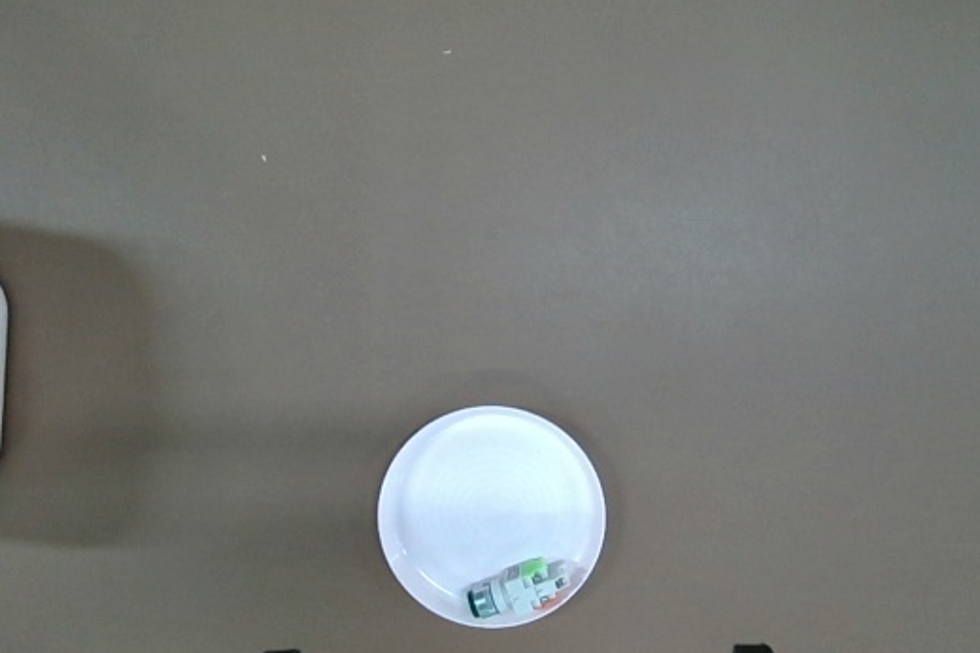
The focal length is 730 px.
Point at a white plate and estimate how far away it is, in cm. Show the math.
Location: (490, 491)
Opposite edges: (413, 596), (571, 438)
Apparent size = √((571 - 413)² + (596 - 438)²) = 223 px
Physical size ≈ 18.3 cm
Distance from the camera = focal length · physical size / apparent size = 730 · 18.3 / 223 = 59.9 cm
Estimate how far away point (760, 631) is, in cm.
62.5
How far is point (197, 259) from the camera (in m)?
0.582
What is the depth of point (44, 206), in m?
0.574
